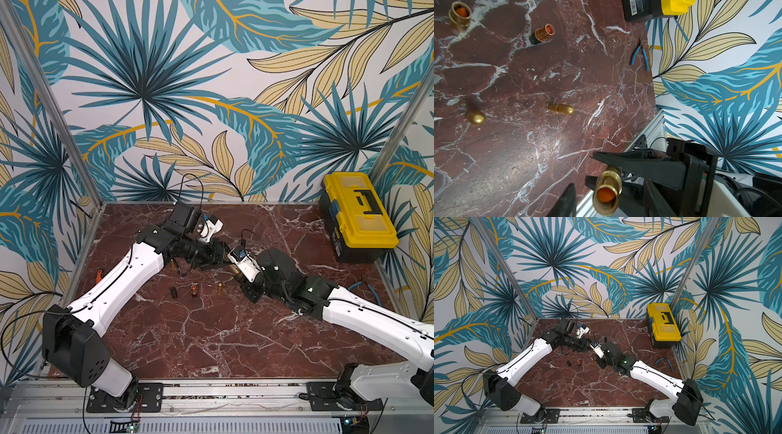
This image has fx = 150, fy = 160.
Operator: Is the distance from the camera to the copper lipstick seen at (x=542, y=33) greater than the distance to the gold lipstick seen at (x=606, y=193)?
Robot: Yes.
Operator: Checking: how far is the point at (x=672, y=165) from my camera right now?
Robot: 12.3 cm.
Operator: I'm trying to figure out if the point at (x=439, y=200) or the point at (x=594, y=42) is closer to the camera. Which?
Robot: The point at (x=439, y=200).
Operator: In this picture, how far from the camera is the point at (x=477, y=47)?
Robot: 22.2 cm.
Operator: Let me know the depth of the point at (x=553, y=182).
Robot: 32.8 cm.
